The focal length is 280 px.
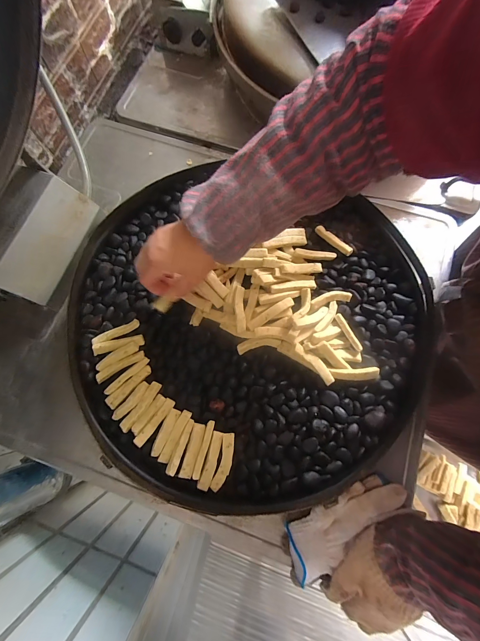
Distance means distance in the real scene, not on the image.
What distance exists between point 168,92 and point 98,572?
36.85 inches

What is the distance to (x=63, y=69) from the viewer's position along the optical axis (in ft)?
1.764

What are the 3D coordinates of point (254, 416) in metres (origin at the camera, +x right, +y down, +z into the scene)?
(0.021, 0.139, 0.408)

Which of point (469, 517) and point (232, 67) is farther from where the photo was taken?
point (469, 517)

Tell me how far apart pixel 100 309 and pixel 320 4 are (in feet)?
2.092

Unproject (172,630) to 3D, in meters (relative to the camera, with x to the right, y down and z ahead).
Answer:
(-0.128, 0.592, 0.535)

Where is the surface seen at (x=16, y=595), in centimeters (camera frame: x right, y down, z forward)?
(-30.7, 37.7, 38.5)

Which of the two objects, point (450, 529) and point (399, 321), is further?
point (399, 321)

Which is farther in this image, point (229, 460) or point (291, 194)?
point (229, 460)

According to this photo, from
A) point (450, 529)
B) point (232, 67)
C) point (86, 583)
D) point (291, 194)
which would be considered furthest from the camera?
point (232, 67)

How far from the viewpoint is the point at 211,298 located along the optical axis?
43.8 centimetres

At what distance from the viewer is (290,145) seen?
27.2cm

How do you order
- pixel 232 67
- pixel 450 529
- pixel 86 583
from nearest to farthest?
1. pixel 450 529
2. pixel 86 583
3. pixel 232 67

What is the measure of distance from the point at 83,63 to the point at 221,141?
0.317m

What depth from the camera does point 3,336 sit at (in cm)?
48.8

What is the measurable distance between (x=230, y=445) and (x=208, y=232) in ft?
0.923

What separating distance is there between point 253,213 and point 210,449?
0.305m

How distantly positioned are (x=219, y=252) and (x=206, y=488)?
1.006 ft

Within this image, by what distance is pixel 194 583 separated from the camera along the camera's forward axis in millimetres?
673

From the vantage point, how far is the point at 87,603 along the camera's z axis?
0.408 meters

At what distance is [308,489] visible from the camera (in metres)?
0.376

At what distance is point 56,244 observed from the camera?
1.537 feet

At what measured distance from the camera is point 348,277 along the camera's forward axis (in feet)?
1.520
